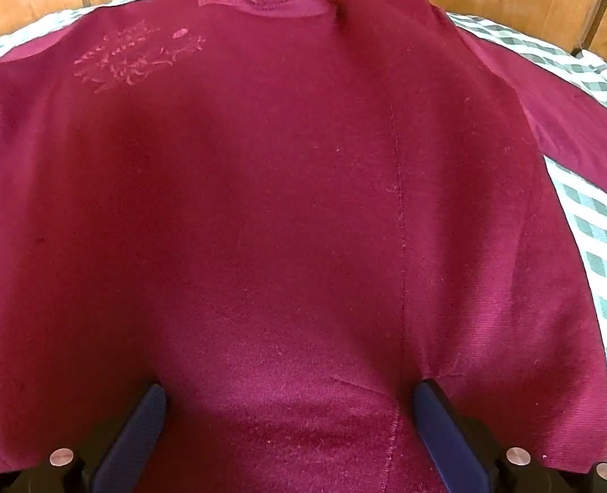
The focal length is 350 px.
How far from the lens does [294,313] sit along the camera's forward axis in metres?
0.112

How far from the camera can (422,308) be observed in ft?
0.377

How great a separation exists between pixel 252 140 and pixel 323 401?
4.12 inches

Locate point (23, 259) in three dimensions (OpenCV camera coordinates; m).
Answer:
(-0.121, 0.001, 0.117)

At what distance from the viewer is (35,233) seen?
122mm

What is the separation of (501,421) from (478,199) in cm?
8.8

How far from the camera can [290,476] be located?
0.090 meters

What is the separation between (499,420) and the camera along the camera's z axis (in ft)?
0.323

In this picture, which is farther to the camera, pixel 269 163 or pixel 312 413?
pixel 269 163

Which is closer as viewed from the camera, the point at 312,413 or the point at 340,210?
the point at 312,413

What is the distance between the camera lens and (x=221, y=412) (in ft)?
0.324

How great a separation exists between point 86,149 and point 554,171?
0.920 feet

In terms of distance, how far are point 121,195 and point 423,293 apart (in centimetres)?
12.3

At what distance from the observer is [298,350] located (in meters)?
0.107

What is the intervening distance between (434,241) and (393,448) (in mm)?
75

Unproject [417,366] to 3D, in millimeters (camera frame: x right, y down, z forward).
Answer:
(38, 39, 107)

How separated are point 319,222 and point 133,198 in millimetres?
75

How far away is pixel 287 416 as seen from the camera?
9.9 cm

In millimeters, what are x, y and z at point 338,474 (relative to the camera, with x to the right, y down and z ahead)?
(11, 69, 90)

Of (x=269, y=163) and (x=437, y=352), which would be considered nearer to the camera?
(x=437, y=352)

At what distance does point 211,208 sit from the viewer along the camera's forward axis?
12.7 centimetres
